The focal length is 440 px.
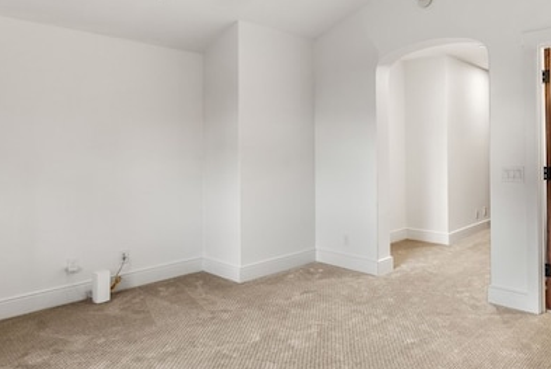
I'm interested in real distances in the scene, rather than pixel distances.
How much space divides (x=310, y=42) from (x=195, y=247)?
2.64 metres

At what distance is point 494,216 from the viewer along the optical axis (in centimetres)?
369

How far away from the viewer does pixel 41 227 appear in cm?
405

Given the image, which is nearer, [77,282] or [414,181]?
[77,282]

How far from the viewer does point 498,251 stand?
364 centimetres

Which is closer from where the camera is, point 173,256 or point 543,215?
point 543,215

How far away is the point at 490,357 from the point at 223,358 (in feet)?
5.56

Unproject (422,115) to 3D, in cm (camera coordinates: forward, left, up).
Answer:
(614, -212, 99)

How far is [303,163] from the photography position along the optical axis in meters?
5.05

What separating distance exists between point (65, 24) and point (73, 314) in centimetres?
245

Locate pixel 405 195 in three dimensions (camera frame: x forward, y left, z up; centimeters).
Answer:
(641, -193, -16)

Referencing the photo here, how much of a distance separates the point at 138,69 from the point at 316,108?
1949 mm

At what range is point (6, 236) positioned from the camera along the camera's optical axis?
3886 mm

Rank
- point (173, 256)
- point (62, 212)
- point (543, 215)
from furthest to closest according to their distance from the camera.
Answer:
point (173, 256) → point (62, 212) → point (543, 215)

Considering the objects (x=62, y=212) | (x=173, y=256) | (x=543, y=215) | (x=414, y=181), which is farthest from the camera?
(x=414, y=181)

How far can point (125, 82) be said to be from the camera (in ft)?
14.5

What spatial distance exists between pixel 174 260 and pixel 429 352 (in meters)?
2.87

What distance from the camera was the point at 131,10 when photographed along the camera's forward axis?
3929 millimetres

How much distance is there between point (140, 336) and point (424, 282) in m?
2.59

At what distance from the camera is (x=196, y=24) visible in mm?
4330

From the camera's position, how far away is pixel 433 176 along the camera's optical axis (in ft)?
19.8

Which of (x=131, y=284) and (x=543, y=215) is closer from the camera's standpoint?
(x=543, y=215)

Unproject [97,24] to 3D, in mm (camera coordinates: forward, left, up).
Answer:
(4055, 1574, 1437)
